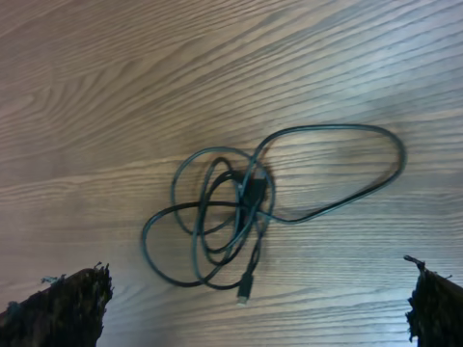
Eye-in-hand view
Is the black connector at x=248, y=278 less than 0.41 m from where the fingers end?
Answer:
yes
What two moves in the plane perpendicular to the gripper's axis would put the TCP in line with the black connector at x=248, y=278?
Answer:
0.017 m left; 0.171 m down
